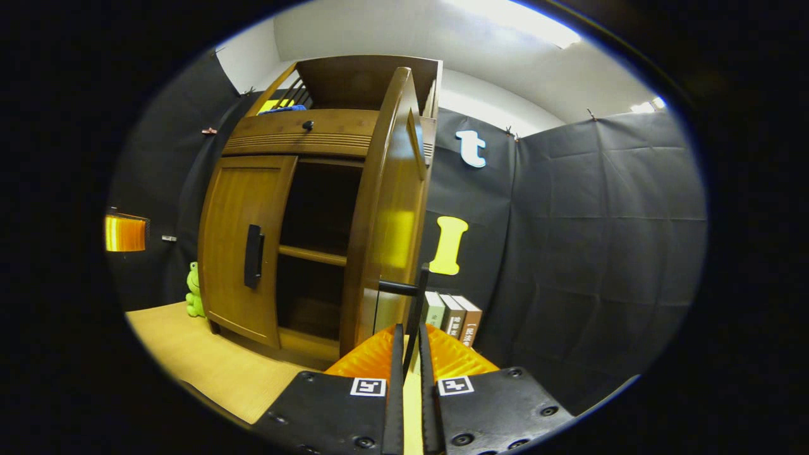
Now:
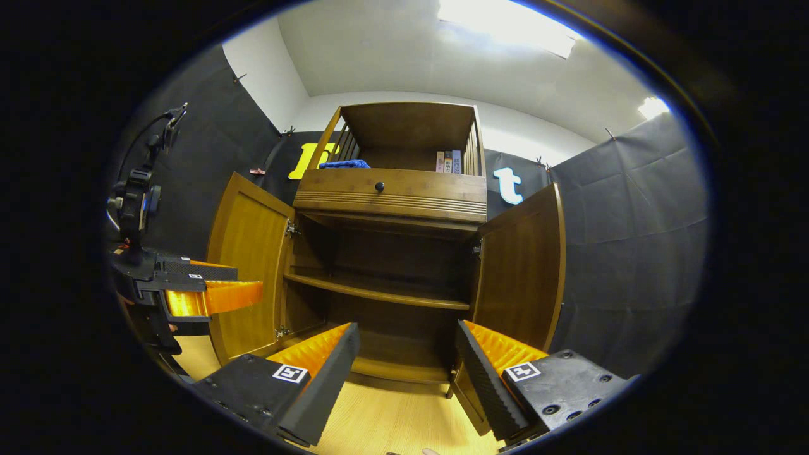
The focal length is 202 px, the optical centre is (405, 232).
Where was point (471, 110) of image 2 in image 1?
[435, 64]
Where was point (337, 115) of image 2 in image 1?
[291, 69]
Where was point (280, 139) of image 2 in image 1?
[238, 100]
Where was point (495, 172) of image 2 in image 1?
[458, 133]
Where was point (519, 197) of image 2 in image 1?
[482, 160]
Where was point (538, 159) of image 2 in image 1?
[508, 128]
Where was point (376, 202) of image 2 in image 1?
[301, 142]
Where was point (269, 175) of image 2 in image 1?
[220, 134]
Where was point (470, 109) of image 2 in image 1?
[434, 63]
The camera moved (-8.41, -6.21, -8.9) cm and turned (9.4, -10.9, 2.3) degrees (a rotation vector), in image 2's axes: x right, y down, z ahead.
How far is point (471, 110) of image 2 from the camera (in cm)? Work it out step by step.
Same point in image 1: (435, 64)
Lens distortion: too large to triangulate
Depth by eye ≈ 65.0 cm
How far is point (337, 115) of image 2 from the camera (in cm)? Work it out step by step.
Same point in image 1: (291, 69)
Lens distortion: too large to triangulate
Depth by eye ≈ 69.4 cm
